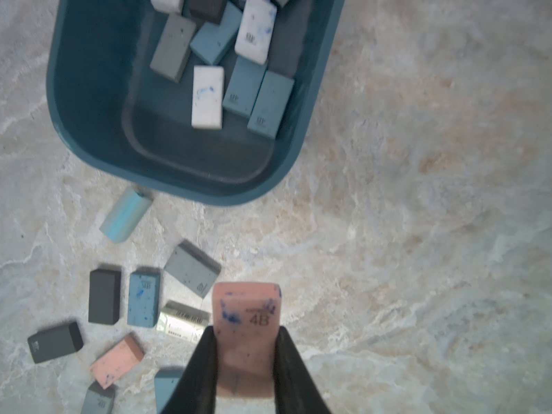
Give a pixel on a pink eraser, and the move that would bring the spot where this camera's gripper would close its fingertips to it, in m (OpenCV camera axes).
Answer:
(246, 315), offset (0.000, -0.014, -0.012)

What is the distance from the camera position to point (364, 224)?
0.21 metres

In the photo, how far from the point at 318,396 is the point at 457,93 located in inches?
9.42

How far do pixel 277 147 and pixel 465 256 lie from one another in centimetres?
18.0

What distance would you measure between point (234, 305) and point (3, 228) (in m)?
0.27

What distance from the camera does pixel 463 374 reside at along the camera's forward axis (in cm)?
22.2

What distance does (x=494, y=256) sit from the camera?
8.58 inches

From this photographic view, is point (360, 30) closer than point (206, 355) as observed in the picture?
No

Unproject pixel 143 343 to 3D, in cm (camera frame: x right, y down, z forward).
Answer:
(-12.5, 12.0, 20.6)

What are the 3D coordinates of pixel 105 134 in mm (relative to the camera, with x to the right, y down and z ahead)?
(-131, -52, 164)

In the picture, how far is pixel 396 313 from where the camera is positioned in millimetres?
216

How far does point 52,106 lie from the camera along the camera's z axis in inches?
5.04

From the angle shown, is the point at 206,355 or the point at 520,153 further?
the point at 520,153

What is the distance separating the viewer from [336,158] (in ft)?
0.68

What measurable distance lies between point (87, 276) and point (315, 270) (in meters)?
0.21

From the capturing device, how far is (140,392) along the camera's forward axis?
0.682 feet

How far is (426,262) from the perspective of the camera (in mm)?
215
